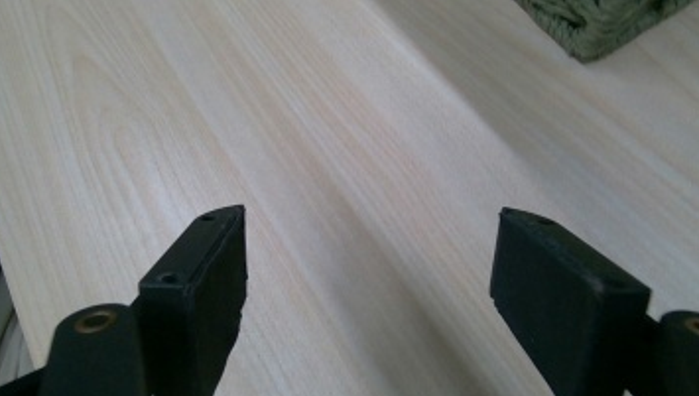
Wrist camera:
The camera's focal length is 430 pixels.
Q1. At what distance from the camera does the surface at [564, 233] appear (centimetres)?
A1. about 8.6 cm

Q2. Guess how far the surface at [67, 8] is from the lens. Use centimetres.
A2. about 21.0 cm

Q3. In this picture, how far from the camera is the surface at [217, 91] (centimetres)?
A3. about 18.0 cm

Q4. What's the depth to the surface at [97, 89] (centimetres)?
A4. about 19.1 cm

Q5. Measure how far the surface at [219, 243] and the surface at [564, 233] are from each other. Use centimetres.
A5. about 6.8 cm

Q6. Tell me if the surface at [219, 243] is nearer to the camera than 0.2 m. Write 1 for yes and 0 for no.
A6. 1

